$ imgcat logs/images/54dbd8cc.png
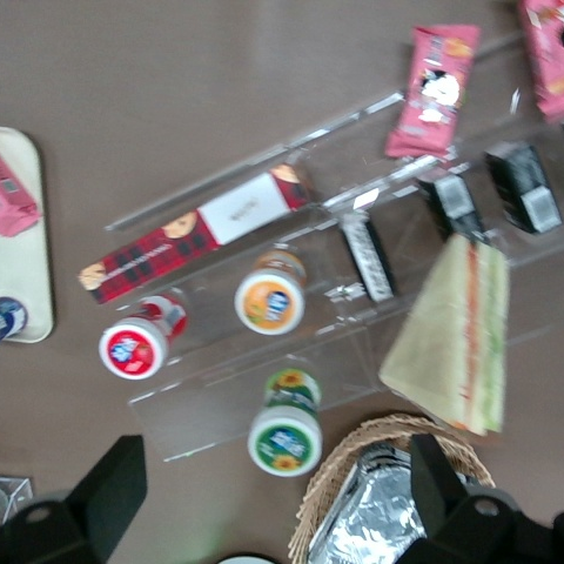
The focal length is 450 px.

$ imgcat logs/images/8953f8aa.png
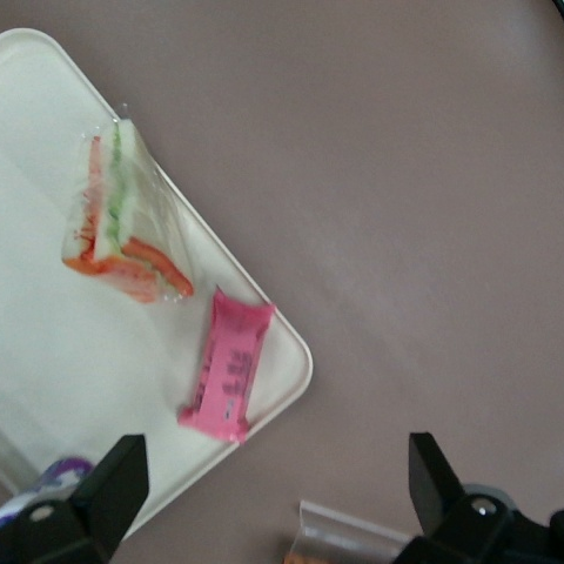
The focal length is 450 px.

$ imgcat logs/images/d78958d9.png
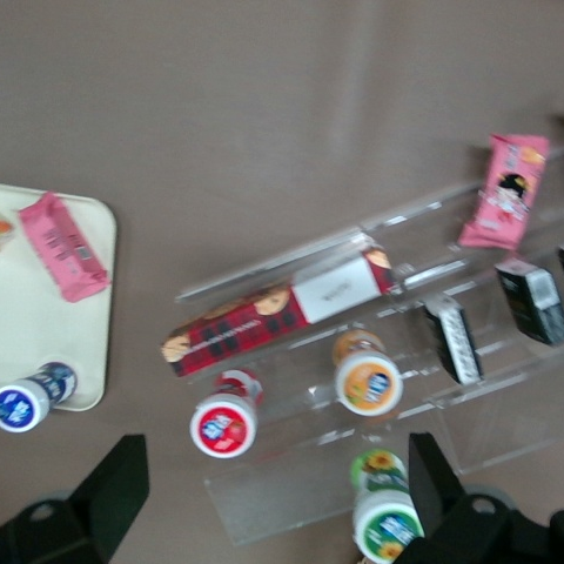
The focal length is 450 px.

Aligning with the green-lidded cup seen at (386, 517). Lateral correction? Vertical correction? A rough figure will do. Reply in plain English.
Correction is 7 cm right and 15 cm down.
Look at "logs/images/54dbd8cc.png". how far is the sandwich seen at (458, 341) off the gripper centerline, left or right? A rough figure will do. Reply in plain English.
My estimate is 11 cm right.
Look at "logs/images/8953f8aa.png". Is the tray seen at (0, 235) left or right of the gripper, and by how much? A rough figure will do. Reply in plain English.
Probably 25 cm left.
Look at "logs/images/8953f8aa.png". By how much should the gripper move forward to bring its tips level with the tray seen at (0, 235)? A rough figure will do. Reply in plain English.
Looks like 23 cm.
